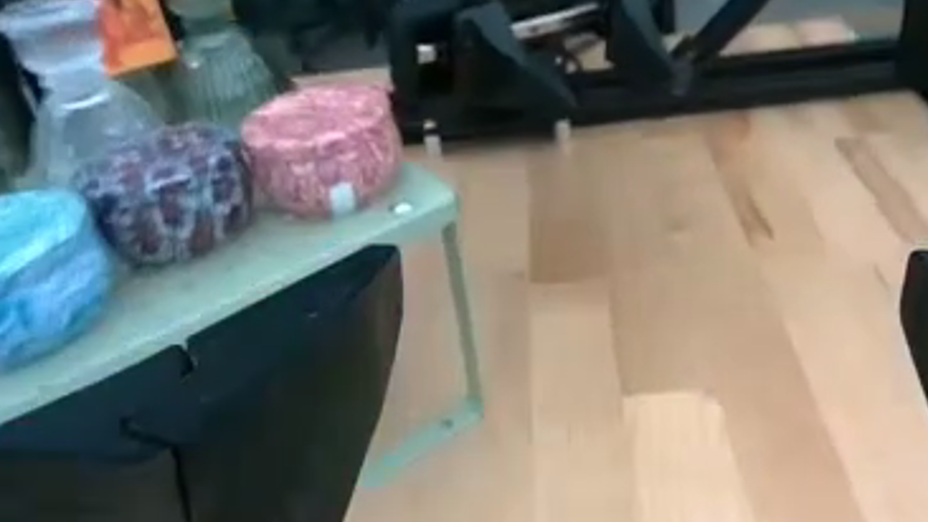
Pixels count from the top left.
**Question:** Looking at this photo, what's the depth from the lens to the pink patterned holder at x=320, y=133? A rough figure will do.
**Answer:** ~33 cm

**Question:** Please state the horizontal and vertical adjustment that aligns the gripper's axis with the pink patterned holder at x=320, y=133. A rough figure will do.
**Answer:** 11 cm to the left / 5 cm down

